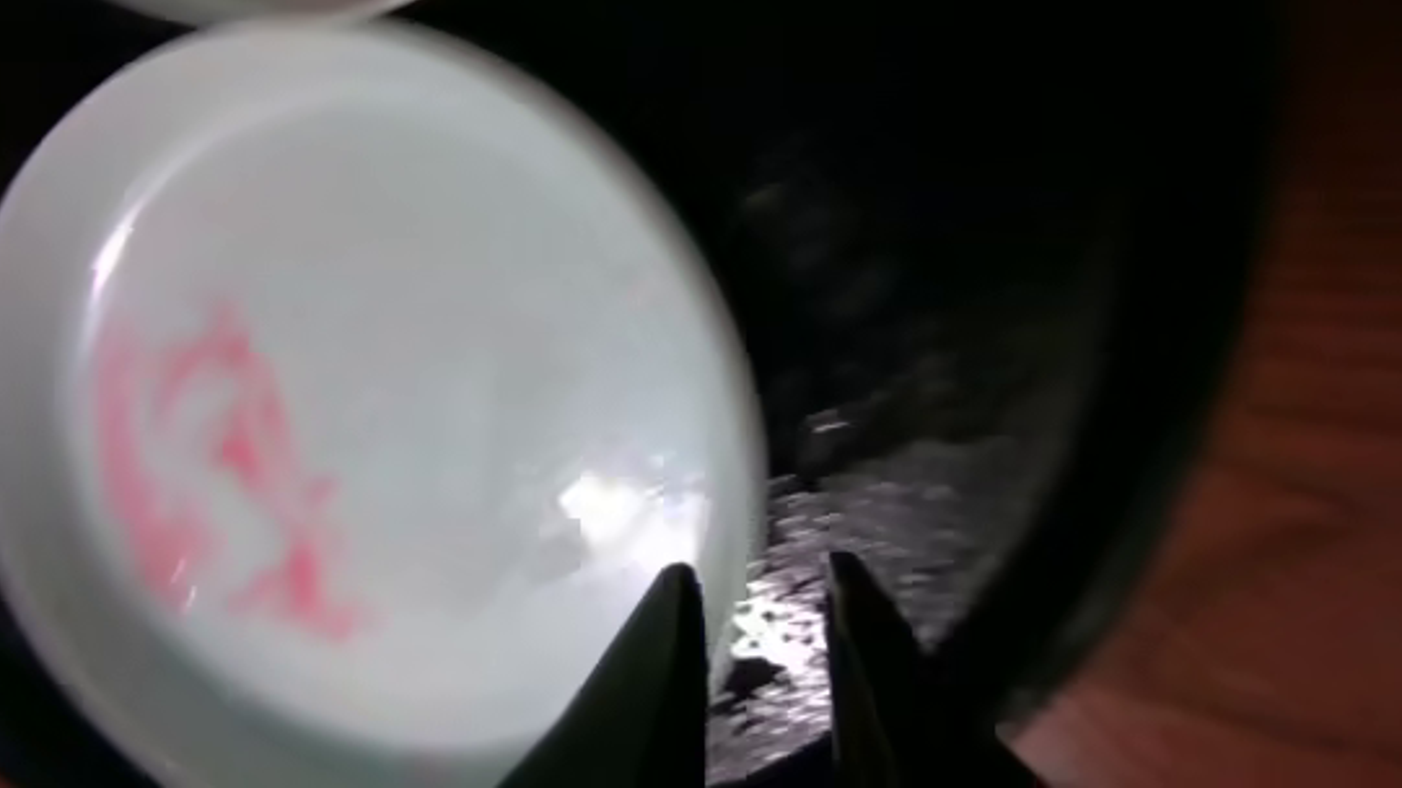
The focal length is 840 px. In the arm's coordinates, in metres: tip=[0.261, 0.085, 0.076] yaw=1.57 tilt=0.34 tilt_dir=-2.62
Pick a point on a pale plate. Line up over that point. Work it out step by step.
Pale plate: at (358, 410)
Spot straight below the gripper: (810, 429)
Offset right in the picture ≈ -0.105 m
Offset up in the picture ≈ -0.001 m
Picture right, in the arm's axes = (cos(yaw), sin(yaw)) = (cos(1.57), sin(1.57)) = (0.001, 1.000)
Picture up, in the arm's axes = (-sin(yaw), cos(yaw)) = (-1.000, 0.001)
Move = offset right × picture right + offset up × picture up = -0.105 × (0.001, 1.000) + (-0.001) × (-1.000, 0.001) = (0.001, -0.105) m
Target = tip + move = (0.261, 0.085) + (0.001, -0.105) = (0.262, -0.020) m
Distance to move = √(0.001² + (-0.105)²) = 0.105 m
Already lined up (within 0.02 m)? 0.105 ≥ 0.02, so no
